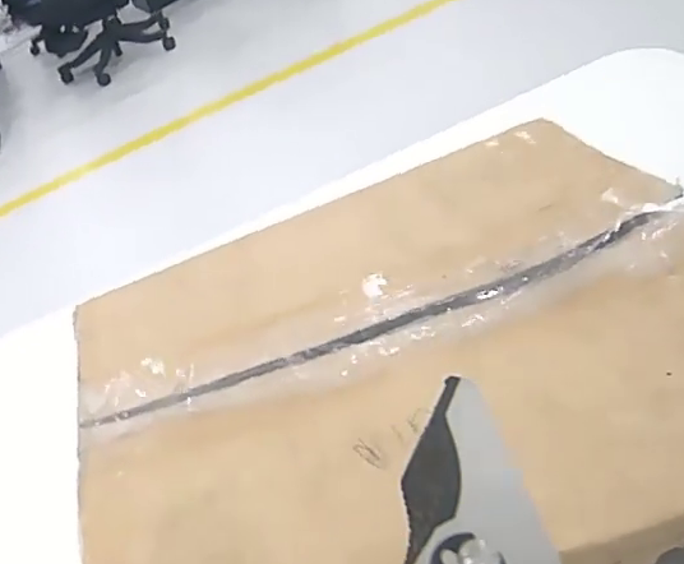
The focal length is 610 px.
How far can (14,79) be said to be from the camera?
3.40 meters

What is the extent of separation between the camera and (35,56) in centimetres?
368.0

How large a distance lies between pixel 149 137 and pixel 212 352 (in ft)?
7.39

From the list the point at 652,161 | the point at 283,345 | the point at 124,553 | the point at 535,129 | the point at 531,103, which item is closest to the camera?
the point at 124,553

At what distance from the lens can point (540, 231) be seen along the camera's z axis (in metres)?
0.35

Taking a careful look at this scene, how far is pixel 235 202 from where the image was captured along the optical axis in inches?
75.10

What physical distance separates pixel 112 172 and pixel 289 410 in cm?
215.2

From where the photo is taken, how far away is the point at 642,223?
34.6 cm

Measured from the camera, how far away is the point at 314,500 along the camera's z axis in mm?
258

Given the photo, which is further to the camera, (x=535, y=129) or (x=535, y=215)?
(x=535, y=129)

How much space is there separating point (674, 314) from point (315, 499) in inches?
6.61

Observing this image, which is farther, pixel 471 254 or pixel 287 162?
pixel 287 162

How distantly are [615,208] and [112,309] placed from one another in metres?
0.28

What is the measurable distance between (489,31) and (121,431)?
7.883 ft

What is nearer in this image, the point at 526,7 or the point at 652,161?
the point at 652,161

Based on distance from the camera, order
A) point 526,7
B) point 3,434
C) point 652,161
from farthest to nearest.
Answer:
point 526,7
point 652,161
point 3,434

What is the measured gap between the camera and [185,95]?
2.60 meters

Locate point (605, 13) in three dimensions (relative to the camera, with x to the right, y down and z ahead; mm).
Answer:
(816, -853, 2356)

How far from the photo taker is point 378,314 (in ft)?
1.08

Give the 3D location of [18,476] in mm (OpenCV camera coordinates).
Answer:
(-274, 170, 473)

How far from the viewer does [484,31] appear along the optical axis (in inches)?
96.04

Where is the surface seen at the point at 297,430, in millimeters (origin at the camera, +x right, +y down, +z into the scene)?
(-18, 68, 284)

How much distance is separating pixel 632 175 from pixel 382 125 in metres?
1.77
